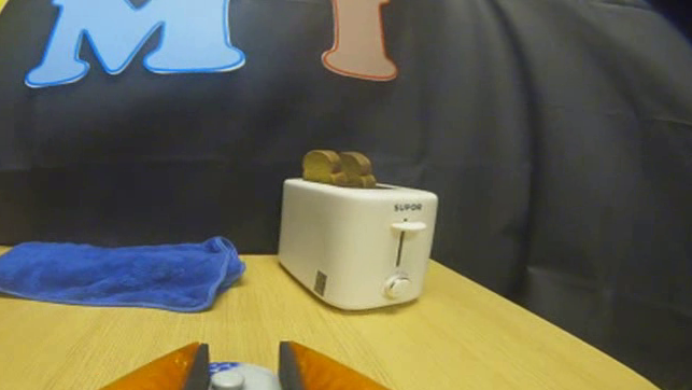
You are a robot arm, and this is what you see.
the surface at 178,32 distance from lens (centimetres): 43.7
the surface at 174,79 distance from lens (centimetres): 45.0
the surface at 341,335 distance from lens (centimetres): 31.2
